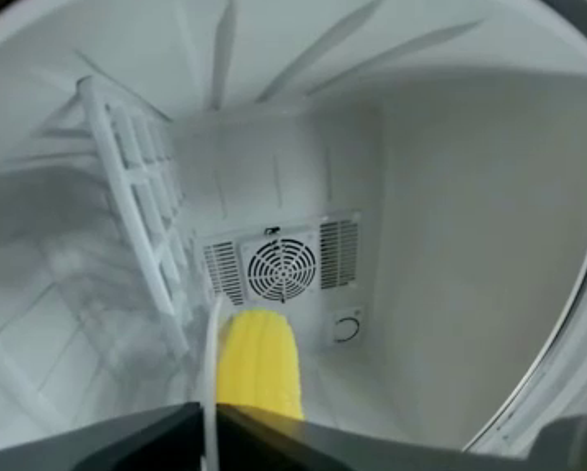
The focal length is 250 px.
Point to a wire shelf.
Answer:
(141, 219)

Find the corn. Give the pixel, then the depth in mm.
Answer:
[259,363], 130 mm

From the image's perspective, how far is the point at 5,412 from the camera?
0.070 m

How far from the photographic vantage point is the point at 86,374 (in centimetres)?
18.3

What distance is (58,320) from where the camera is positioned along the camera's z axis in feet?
0.546

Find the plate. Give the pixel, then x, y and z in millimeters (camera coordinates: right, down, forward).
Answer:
[210, 438], at (-30, 87, 80)

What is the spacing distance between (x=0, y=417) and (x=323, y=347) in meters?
0.396

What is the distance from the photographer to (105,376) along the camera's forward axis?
218 millimetres

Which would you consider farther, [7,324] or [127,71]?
[7,324]

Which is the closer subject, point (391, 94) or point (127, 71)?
point (127, 71)

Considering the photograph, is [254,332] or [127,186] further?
[254,332]

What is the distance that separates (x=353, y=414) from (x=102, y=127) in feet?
1.227

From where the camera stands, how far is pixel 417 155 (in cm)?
24.2

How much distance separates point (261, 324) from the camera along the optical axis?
0.490ft

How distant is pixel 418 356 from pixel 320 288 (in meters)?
0.144

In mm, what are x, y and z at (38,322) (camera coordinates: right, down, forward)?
(-231, 73, 138)

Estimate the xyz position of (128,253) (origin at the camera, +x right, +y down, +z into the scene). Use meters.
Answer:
(-0.182, 0.015, 0.237)

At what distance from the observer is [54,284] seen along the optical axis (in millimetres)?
176

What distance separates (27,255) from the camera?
14.4 cm

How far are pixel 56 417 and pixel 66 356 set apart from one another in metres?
0.066
